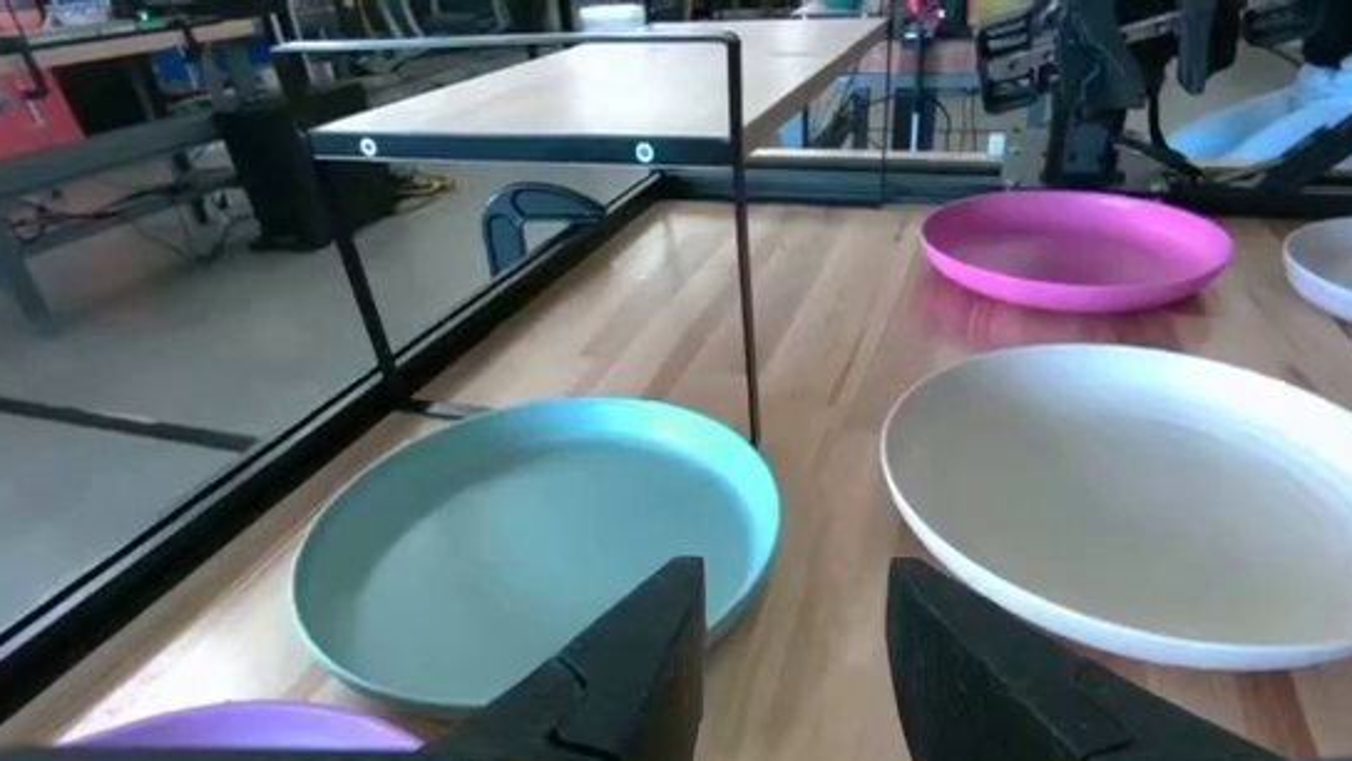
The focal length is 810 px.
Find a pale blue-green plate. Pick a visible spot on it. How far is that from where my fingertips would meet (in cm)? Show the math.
Where the fingertips would meet: at (808, 595), depth ≈ 11.0 cm
Pale blue-green plate: at (533, 533), depth ≈ 33.9 cm
Forward = object depth - fingertip depth = 33.9 - 11.0 = 22.9 cm
Right of the fingertips ≈ -9.5 cm
Down from the fingertips ≈ 1.4 cm
Distance = √(forward² + right² + down²) = √(22.9² + (-9.5)² + 1.4²) = 24.8 cm
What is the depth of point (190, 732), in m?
0.234
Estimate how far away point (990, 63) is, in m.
0.504
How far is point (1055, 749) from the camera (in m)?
0.064
